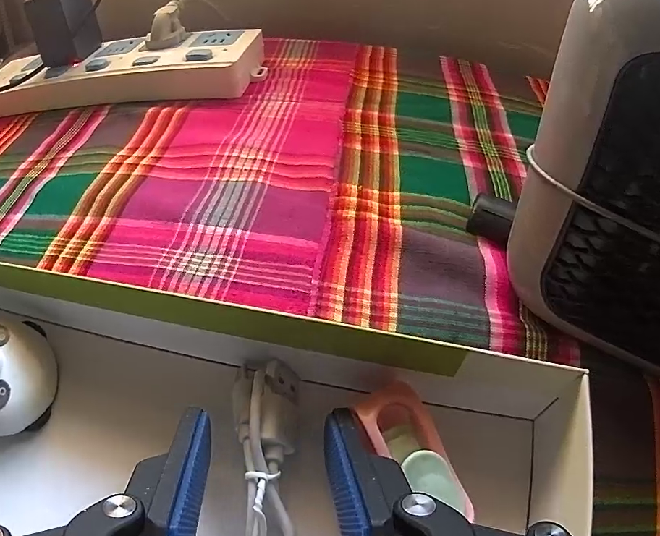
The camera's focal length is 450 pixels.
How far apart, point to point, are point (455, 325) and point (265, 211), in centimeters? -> Approximately 9.6 cm.
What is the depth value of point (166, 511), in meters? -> Approximately 0.069 m.
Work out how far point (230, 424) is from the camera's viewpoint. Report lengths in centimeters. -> Approximately 12.9 cm.
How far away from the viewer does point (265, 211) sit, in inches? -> Approximately 7.8 in.
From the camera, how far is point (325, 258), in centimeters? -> Approximately 17.9 cm.
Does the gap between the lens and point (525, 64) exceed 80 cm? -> No.
